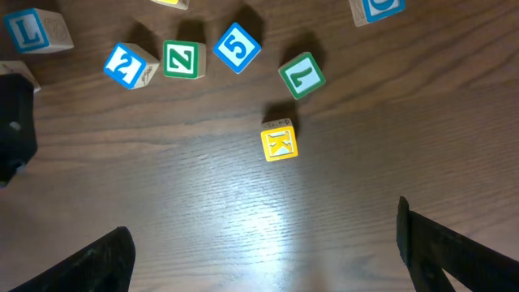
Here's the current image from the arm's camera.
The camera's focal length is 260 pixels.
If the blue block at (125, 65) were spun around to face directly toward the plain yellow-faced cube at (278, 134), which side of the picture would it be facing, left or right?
right
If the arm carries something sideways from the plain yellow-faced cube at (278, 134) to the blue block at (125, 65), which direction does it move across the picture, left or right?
left
